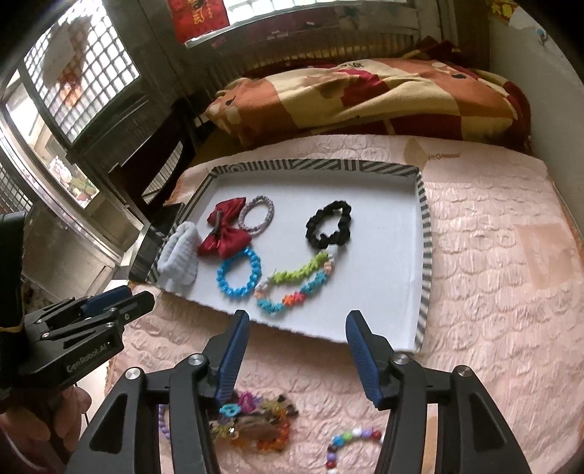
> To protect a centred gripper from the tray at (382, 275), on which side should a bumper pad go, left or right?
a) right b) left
a
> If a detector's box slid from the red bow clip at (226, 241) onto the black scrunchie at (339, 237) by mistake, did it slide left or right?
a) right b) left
a
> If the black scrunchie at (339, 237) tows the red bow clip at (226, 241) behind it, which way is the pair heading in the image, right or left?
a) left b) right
b
